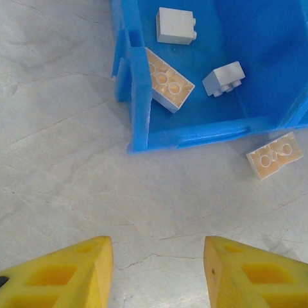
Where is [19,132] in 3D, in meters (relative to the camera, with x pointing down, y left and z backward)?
(-0.021, 0.129, -0.241)

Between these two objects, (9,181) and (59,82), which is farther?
(59,82)

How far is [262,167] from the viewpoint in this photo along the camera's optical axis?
27.2 cm

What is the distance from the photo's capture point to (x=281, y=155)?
28.1cm

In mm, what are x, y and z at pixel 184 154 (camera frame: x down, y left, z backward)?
(1, -34, -277)

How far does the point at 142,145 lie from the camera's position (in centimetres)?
20.3

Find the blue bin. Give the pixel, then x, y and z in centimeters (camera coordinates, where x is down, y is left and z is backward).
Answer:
(137, 96), at (-3.7, 1.0, -16.2)

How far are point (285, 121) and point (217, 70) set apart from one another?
0.085m

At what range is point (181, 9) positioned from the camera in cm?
29.4

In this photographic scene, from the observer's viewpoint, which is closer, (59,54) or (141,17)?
(59,54)

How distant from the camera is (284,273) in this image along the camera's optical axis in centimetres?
6.5

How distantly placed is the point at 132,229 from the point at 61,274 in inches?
7.43

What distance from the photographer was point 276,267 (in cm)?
6.8

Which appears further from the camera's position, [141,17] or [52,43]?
[141,17]

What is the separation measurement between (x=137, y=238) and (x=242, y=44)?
0.760 ft

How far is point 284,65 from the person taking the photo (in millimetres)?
216

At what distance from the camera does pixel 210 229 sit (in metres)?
0.274

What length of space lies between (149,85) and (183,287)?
8.29 inches
